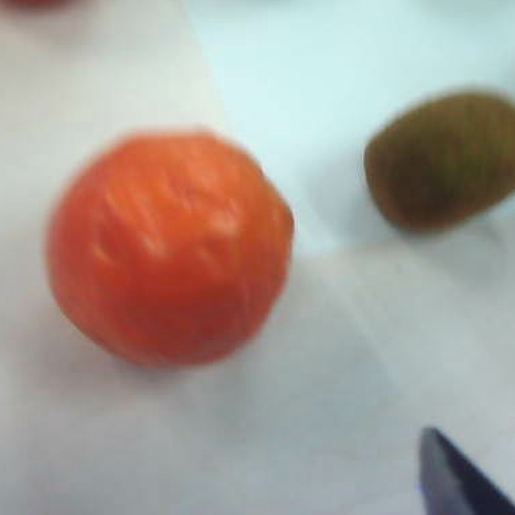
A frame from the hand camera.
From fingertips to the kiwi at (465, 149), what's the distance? 16.8cm
